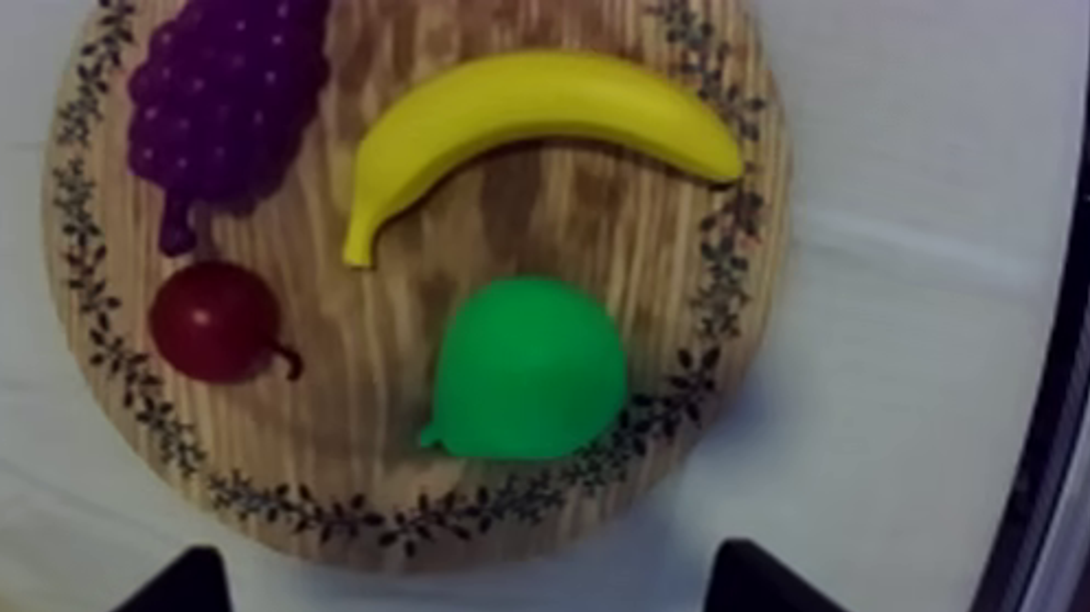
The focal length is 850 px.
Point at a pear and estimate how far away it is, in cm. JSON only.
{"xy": [527, 369], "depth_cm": 30.8}
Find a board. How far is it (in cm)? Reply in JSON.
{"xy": [376, 450], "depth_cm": 37.8}
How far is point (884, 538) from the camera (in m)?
0.345
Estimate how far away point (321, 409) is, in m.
0.381
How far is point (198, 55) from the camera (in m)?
0.307
